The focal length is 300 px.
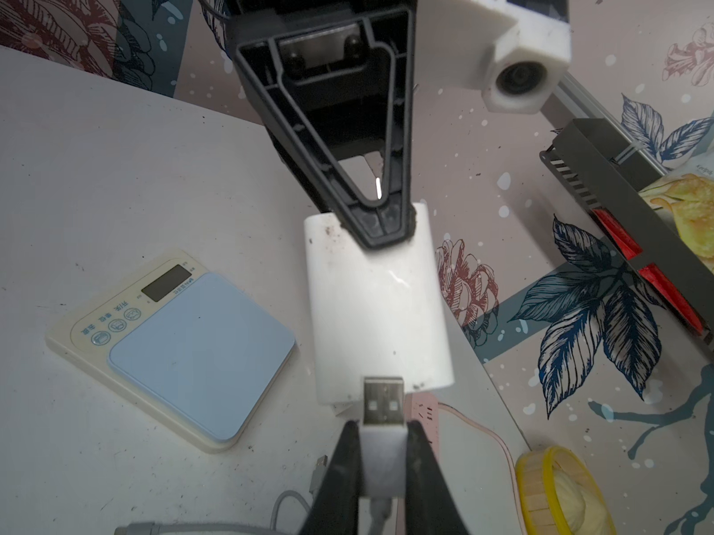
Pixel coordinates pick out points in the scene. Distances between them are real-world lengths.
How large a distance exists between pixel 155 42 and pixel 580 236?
31.59 inches

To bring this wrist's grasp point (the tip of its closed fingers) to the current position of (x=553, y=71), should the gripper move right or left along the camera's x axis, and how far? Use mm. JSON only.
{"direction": "right", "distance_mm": 78}

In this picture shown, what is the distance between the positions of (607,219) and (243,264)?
495 mm

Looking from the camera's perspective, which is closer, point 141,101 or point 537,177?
point 141,101

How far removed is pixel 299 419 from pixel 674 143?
0.670 m

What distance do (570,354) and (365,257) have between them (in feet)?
2.096

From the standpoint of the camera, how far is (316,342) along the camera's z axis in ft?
0.317

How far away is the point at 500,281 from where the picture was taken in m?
0.641

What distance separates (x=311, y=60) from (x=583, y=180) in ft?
1.459

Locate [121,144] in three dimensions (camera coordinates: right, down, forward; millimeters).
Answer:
(-305, -150, 416)

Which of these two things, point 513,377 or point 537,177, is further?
point 513,377

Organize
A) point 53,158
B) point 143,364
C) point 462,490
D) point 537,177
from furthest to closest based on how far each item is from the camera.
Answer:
point 537,177 → point 462,490 → point 53,158 → point 143,364

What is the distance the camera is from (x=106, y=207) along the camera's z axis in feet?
1.182

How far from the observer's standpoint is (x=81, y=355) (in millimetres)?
264

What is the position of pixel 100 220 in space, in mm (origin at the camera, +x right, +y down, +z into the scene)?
(-278, -48, 350)

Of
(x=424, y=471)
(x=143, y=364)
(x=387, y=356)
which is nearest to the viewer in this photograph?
(x=424, y=471)

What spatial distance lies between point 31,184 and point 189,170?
16.4 cm

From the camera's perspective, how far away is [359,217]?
3.86 inches

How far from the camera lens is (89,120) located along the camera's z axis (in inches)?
16.10

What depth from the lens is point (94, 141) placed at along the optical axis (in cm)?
39.7

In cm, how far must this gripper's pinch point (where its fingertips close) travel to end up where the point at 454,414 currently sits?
46.4

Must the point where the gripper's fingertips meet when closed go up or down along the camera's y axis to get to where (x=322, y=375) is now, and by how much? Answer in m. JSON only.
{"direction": "up", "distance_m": 0.019}

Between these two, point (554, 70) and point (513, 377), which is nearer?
point (554, 70)

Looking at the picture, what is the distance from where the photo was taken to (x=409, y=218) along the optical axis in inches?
3.84

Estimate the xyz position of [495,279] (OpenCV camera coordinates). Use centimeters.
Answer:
(31.1, 2.5, 64.8)

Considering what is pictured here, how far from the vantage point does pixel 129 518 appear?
0.242 meters

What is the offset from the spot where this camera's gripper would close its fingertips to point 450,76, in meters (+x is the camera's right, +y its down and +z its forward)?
(0.038, -0.138, 0.050)
